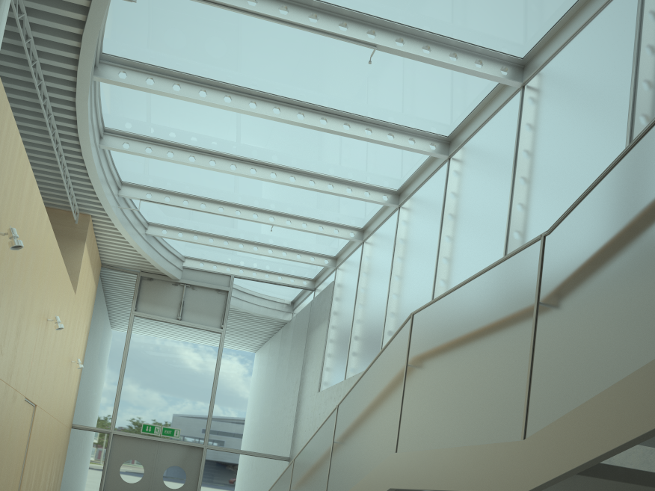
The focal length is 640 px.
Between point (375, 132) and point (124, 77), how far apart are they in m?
3.12

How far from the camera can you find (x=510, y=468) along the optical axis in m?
2.79

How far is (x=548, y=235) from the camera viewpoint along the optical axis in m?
3.15

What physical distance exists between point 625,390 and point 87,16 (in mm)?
6033

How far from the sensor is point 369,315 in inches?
423

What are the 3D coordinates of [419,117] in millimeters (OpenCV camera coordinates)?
(1152, -1515, 8708)

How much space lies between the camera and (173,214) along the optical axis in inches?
487

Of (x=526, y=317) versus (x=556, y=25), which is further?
(x=556, y=25)

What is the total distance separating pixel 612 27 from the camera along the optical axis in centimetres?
621

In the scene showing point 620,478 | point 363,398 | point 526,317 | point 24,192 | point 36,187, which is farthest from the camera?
point 36,187

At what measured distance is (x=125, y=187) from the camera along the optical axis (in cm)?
1126

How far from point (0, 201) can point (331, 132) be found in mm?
4266

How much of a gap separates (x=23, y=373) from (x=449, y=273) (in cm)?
526

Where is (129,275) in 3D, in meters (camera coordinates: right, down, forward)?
(-4.30, 0.65, 14.18)

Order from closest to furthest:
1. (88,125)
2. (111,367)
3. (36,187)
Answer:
(36,187) → (88,125) → (111,367)

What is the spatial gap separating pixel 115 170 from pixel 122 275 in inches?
155

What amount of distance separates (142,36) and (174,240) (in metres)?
6.44

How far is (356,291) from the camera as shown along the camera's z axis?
38.9 feet

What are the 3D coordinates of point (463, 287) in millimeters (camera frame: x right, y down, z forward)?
(813, 248, 3873)

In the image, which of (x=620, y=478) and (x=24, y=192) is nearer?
(x=620, y=478)

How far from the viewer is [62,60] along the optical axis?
290 inches

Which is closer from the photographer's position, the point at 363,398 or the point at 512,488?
the point at 512,488

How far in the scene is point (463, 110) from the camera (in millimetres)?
8492
